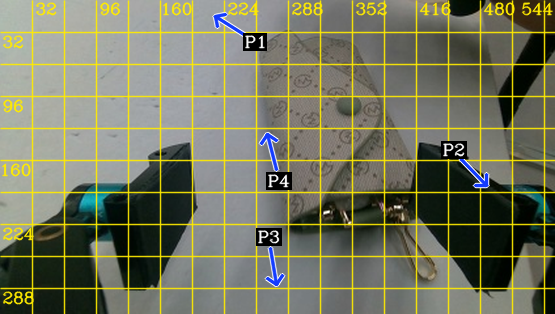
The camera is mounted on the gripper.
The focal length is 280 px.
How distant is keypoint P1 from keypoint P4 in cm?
They're about 14.6 cm apart.
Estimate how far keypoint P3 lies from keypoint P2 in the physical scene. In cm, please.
Somewhere around 8.5 cm.
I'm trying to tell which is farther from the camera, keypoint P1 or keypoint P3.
The more distant is keypoint P1.
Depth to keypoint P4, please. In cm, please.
Around 16.9 cm.
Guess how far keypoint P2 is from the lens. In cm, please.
Maybe 7.2 cm.
